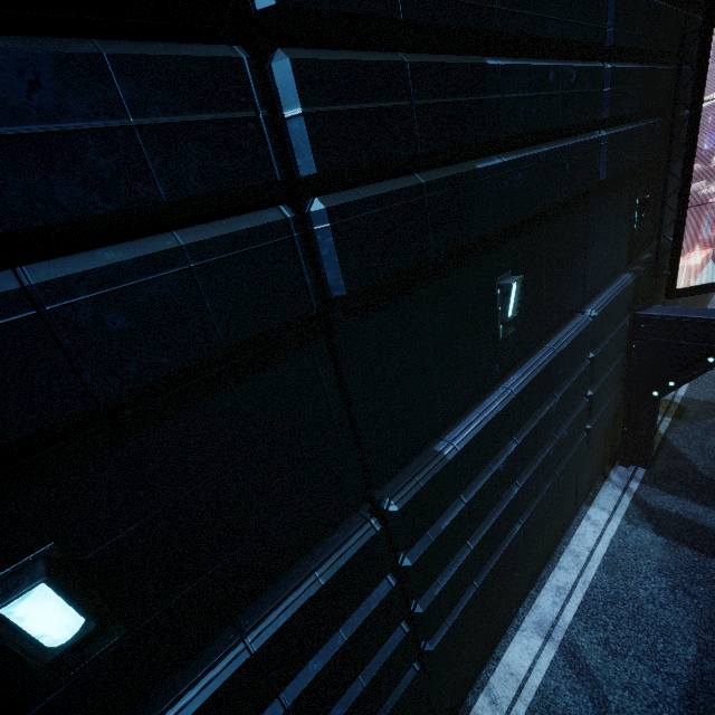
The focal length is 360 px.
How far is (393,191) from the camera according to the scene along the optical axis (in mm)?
3107

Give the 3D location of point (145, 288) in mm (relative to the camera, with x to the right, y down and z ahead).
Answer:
(-1203, -390, 2031)

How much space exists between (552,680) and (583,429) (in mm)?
4897

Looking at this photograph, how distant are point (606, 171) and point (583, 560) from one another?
8.57m

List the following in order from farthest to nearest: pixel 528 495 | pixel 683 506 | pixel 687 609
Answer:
pixel 683 506, pixel 687 609, pixel 528 495

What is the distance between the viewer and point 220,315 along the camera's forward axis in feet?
7.64

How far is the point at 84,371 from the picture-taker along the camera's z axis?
1.92 m

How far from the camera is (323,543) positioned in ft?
12.2

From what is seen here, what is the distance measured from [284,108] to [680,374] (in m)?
10.9

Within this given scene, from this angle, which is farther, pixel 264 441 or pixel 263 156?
pixel 264 441

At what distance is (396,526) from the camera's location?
4.10 metres

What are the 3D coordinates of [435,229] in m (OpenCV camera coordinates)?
(0.77, -1.27, 3.55)

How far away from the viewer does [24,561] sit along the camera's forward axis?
2055 millimetres

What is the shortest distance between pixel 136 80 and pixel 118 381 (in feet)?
5.20

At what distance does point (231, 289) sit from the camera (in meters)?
2.35

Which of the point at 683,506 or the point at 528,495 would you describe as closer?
the point at 528,495

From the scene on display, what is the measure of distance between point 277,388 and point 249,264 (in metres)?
1.04

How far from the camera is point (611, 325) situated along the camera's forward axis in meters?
7.96

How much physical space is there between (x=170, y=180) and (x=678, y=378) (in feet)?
37.8

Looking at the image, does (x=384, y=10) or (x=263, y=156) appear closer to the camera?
(x=263, y=156)

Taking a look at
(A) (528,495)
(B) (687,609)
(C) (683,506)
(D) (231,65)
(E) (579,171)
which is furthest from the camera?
(C) (683,506)

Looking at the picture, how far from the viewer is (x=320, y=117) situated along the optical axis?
2537mm

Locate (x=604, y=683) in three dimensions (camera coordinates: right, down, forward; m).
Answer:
(4.60, 6.05, 6.64)
